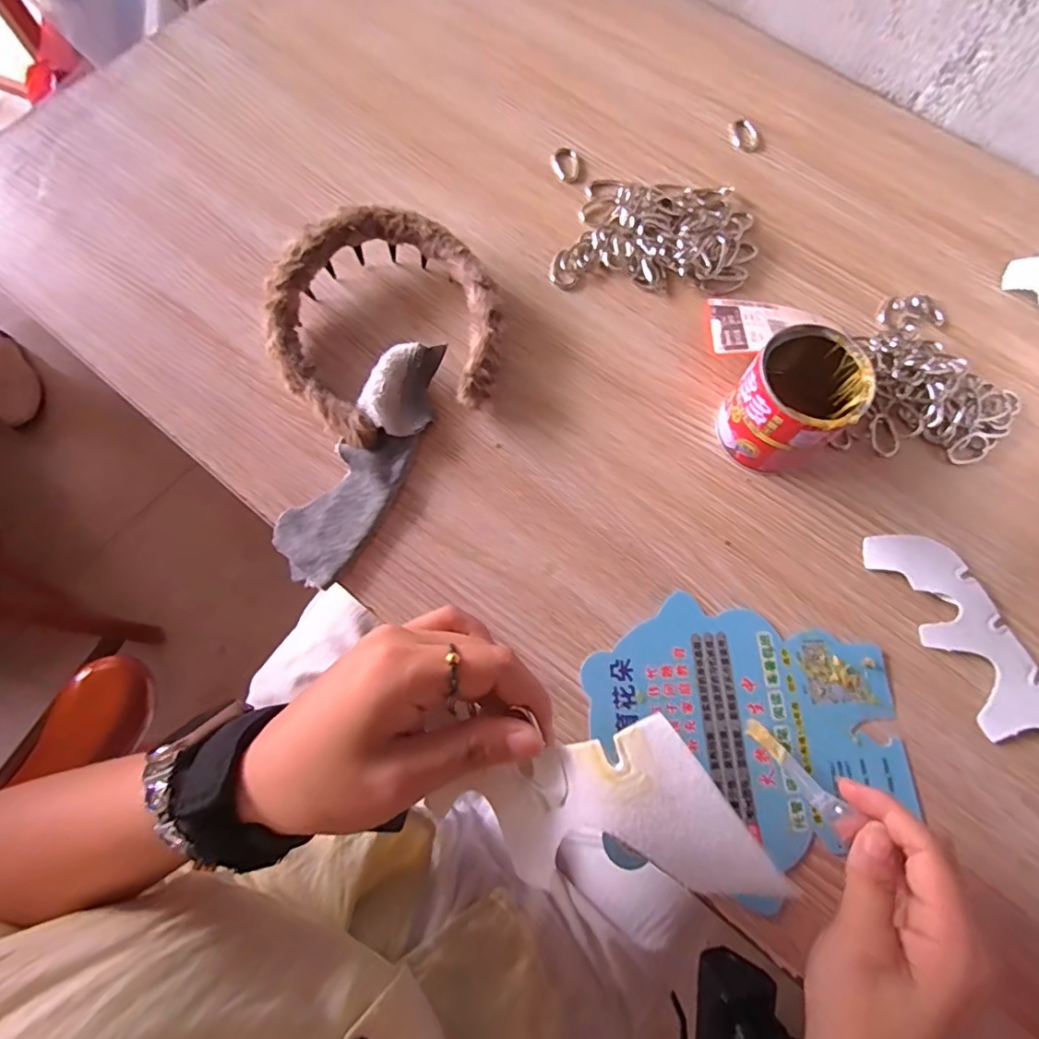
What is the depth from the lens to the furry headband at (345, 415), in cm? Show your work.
Edges: (367, 205), (367, 448)
True size across the line of sight: about 16.2 cm
Size in the image = 448 - 205 = 243 px
Focal length: about 550 px
Distance = focal length * true size / size in the image = 550 * 16.2 / 243 = 36.7 cm
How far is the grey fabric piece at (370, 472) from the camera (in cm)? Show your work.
Edges: (444, 345), (294, 582)
True size across the line of sight: about 17.6 cm
Size in the image = sqrt((444 - 294)^2 + (582 - 345)^2) = 280 px
Distance = focal length * true size / size in the image = 550 * 17.6 / 280 = 34.6 cm
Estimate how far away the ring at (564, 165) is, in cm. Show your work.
Edges: (566, 147), (566, 184)
True size across the line of sight: about 3.0 cm
Size in the image = 184 - 147 = 37 px
Distance = focal length * true size / size in the image = 550 * 3.0 / 37 = 44.6 cm
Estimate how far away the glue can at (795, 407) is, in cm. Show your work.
Edges: (850, 340), (740, 465)
True size across the line of sight: about 10.2 cm
Size in the image = sqrt((850 - 740)^2 + (465 - 340)^2) = 167 px
Distance = focal length * true size / size in the image = 550 * 10.2 / 167 = 33.6 cm
